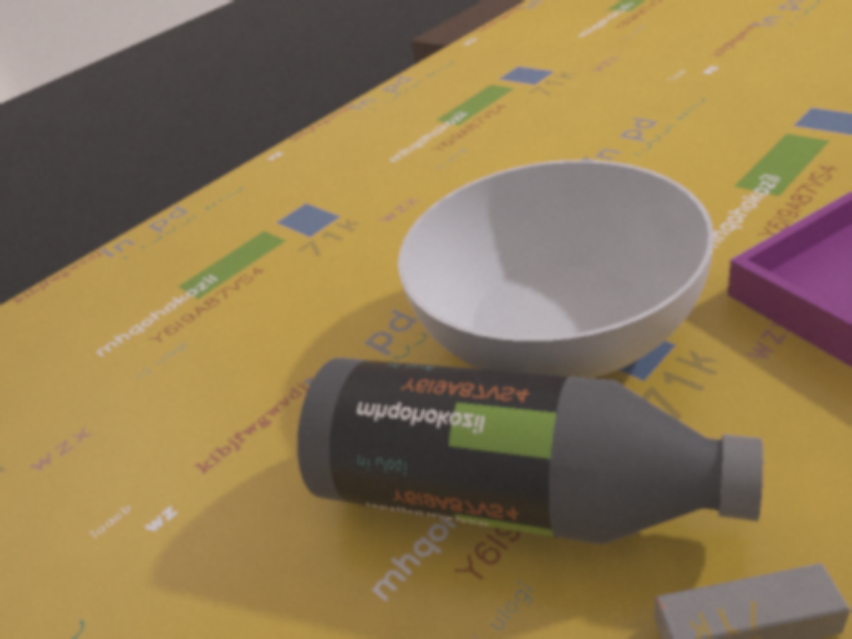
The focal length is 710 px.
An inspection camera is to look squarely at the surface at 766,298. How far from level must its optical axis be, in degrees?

0

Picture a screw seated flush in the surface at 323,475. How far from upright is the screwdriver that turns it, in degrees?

77

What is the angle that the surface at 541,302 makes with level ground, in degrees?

0

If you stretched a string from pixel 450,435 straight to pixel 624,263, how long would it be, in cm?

19

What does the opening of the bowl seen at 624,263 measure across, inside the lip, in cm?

15

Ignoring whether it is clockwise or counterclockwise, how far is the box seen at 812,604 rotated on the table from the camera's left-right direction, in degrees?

6

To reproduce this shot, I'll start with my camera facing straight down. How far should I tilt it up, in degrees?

51

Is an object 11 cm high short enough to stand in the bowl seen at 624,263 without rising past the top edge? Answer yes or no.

no

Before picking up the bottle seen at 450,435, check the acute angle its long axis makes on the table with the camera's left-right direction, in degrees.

18

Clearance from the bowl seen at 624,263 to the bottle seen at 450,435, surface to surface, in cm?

1

